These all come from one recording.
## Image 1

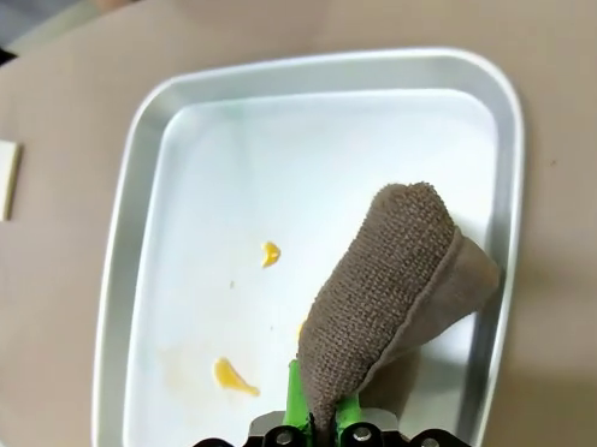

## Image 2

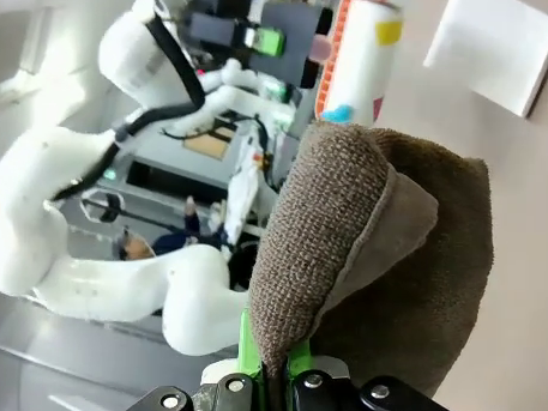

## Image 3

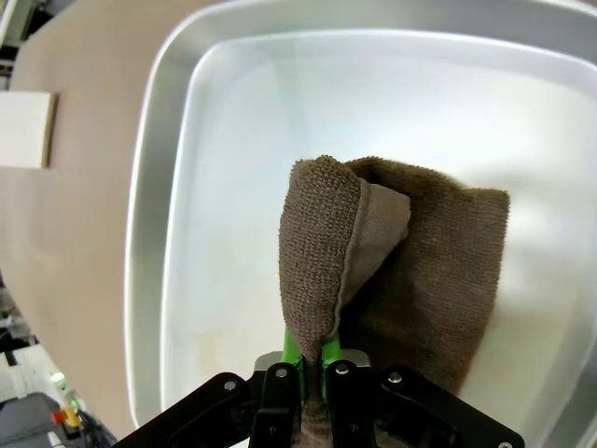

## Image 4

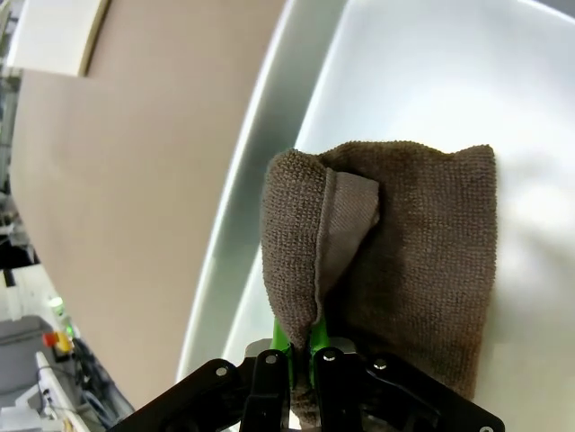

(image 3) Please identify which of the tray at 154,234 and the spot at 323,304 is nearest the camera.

spot at 323,304

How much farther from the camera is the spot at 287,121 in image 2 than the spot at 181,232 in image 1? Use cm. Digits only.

176.9

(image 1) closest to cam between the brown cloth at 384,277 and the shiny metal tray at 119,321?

brown cloth

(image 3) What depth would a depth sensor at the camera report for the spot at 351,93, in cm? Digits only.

16.0

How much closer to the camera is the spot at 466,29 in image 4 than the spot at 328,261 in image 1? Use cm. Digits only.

16.2

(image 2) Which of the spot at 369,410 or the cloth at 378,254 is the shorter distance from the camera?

spot at 369,410

